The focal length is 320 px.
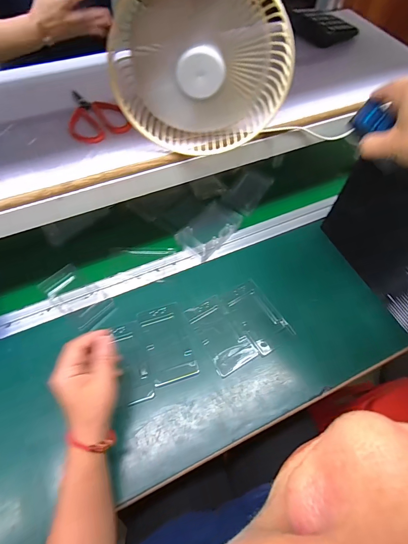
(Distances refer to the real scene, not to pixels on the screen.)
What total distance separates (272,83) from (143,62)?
0.509 feet

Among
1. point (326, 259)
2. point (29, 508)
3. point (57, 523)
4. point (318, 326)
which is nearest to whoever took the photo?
point (57, 523)

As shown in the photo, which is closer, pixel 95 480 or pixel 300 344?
pixel 95 480

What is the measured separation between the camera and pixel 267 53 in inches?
14.49

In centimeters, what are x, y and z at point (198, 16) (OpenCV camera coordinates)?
(-0.6, -27.1, 33.8)

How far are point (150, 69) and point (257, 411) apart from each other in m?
0.485

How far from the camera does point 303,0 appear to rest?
73.5 centimetres

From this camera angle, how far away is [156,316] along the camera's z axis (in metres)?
0.541

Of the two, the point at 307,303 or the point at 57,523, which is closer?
the point at 57,523

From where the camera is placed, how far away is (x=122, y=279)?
1.928ft

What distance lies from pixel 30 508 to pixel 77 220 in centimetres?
46.1

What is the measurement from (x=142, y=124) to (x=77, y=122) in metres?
0.112

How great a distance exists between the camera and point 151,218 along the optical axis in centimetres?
67.4

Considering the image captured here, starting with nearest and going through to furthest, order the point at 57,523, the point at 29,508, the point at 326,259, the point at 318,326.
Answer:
1. the point at 57,523
2. the point at 29,508
3. the point at 318,326
4. the point at 326,259

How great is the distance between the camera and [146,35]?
1.157ft

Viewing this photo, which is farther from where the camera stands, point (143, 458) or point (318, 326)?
point (318, 326)

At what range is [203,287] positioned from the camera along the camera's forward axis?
23.05 inches

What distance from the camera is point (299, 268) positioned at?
0.610 metres

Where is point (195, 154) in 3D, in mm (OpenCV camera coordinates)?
(-12, -162, 437)

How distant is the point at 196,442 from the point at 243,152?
17.48 inches

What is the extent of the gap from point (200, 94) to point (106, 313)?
1.198 ft

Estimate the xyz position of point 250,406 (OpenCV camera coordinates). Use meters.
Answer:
(0.071, 0.205, 0.486)

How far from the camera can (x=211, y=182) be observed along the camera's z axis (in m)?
0.704
